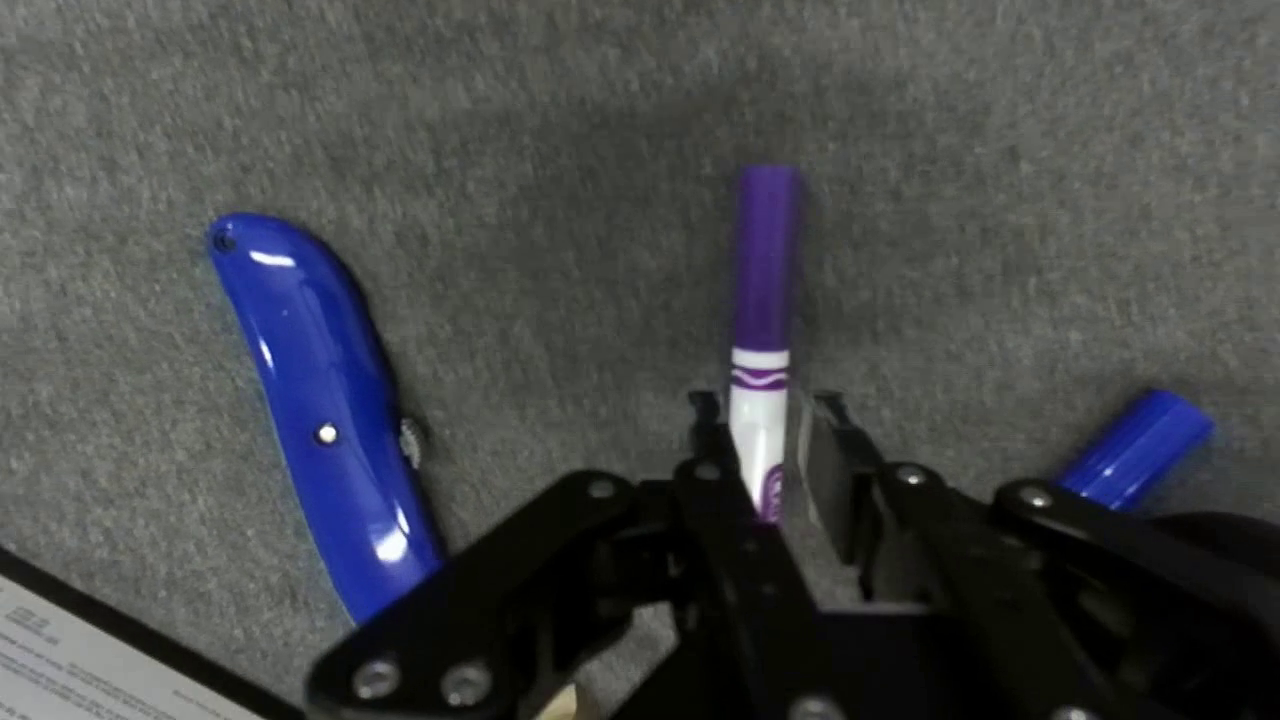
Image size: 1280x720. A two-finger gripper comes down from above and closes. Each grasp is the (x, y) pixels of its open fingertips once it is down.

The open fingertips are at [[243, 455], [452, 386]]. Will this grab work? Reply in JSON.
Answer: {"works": true}

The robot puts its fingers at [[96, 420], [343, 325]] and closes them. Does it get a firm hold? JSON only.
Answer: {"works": false, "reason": "finger_hits_object"}

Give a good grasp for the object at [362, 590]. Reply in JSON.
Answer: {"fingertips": [[251, 433], [449, 393]]}

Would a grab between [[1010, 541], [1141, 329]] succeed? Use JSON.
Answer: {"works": false, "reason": "slips"}

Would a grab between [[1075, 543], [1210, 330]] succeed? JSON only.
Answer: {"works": true}

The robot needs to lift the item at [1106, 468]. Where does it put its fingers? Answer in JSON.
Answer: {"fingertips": [[1083, 401], [1175, 482]]}

